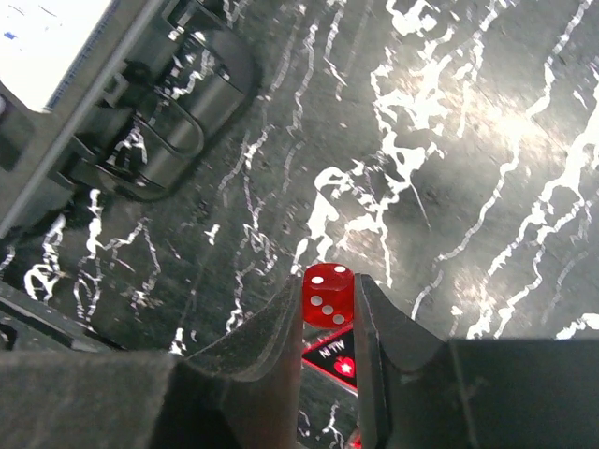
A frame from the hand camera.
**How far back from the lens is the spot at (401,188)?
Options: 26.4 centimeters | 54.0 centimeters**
26.4 centimeters

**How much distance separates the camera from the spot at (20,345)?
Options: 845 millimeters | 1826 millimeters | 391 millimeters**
391 millimeters

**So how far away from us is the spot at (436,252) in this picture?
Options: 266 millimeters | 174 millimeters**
266 millimeters

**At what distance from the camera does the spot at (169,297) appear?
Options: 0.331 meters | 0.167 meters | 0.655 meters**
0.331 meters

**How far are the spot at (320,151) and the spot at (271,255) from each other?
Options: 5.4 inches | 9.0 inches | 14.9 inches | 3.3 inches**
3.3 inches

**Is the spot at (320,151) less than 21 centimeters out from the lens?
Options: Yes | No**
No

